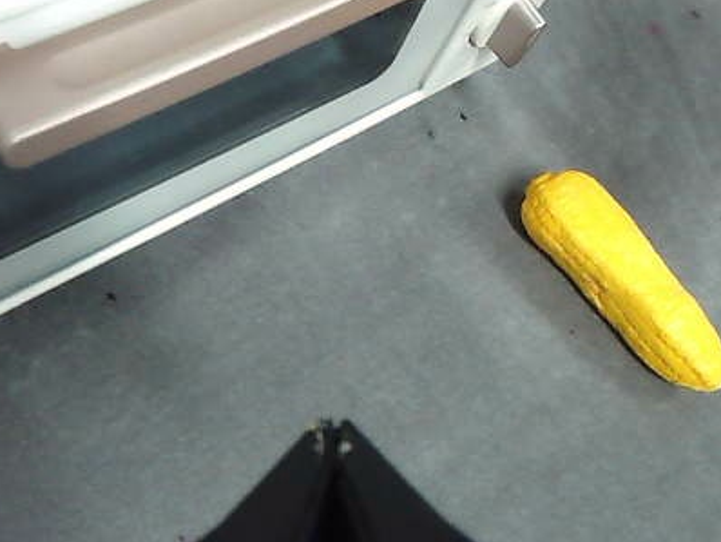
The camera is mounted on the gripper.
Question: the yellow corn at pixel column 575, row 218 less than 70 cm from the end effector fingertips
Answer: Yes

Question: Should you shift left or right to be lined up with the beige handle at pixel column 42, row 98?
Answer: Left

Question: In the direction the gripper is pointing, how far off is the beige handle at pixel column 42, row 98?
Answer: 85 mm

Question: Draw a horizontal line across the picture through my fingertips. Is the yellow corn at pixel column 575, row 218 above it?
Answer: Yes

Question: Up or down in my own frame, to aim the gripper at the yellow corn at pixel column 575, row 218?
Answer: Down

